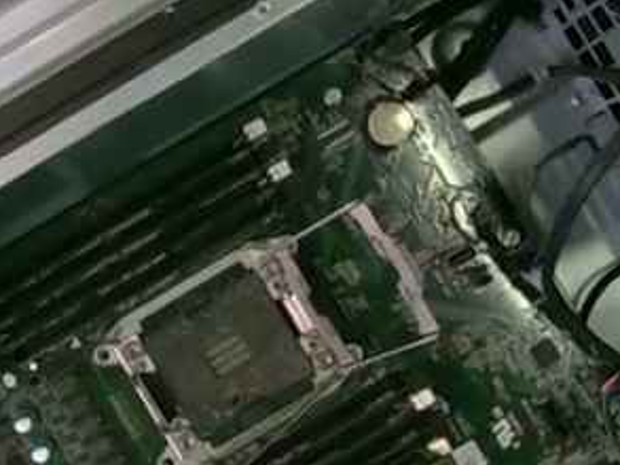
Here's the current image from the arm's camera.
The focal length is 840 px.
Q1. Quick check: how far is the surface at column 151, row 151 from the surface at column 475, row 22 (centimetres)?
A1. About 16.5 cm.

Q2. The surface at column 117, row 269 is how far from the camera (centimetres)?
A2. It's about 36.2 cm away.

Q3. need distance the surface at column 618, row 11 to the surface at column 310, row 404
Give it in centimetres.
A3. My estimate is 20.5 cm.

